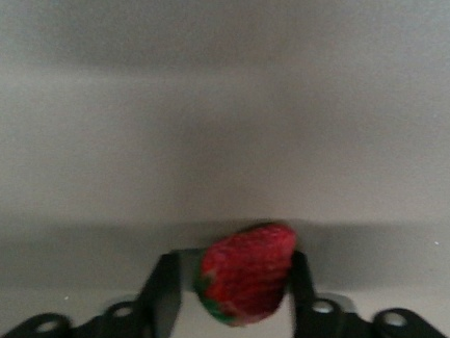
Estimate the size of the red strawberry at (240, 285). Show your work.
Real size ~ 3.6 cm
Opposite edges: (231, 325), (254, 227)
Apparent size = sqrt((254 - 231)**2 + (325 - 227)**2) = 101 px
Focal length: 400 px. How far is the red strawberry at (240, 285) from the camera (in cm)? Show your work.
Distance from the camera = focal length * real size / apparent size = 400 * 3.6 / 101 = 14.3 cm
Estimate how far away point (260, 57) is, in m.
0.129
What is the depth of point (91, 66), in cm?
13.0
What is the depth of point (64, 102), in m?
0.134
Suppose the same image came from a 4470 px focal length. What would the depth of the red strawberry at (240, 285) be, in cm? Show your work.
Distance from the camera = focal length * real size / apparent size = 4470 * 3.6 / 101 = 159.3 cm
